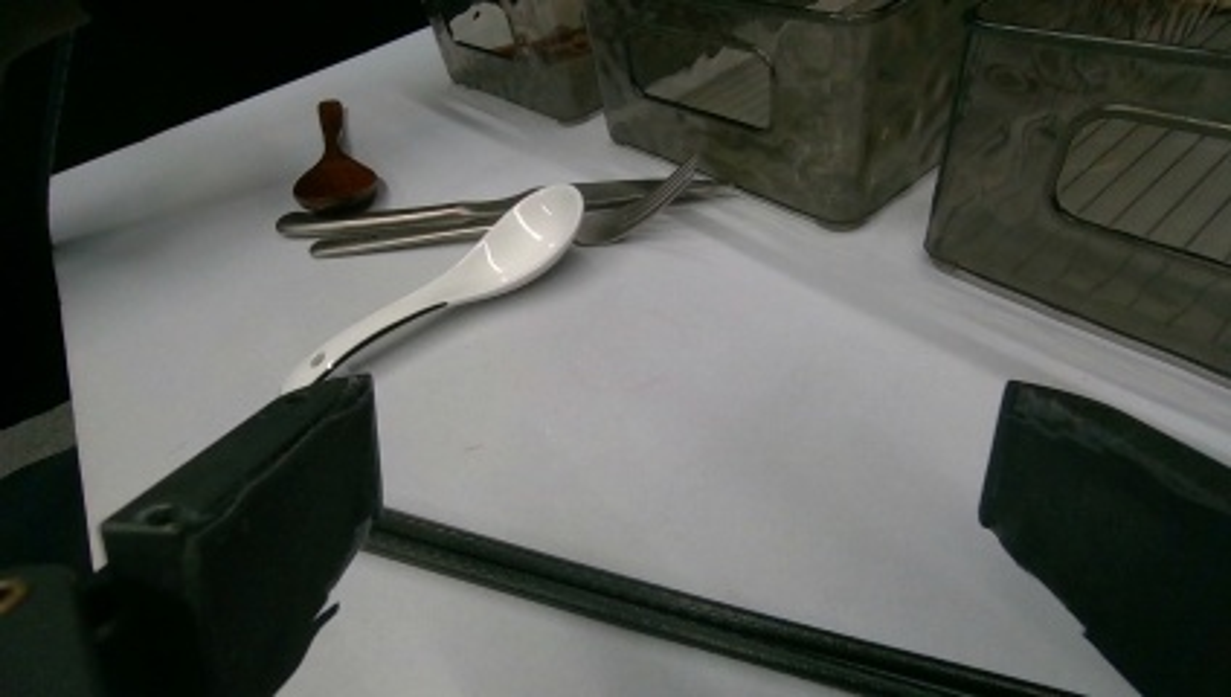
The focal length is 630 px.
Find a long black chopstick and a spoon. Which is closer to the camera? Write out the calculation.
Long black chopstick: at (860, 666), depth ~ 13.0 cm
Spoon: at (524, 245), depth ~ 24.6 cm
Depths: 13.0 < 24.6
Answer: long black chopstick
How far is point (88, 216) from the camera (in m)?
0.398
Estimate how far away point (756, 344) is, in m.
0.204
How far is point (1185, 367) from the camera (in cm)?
16.5
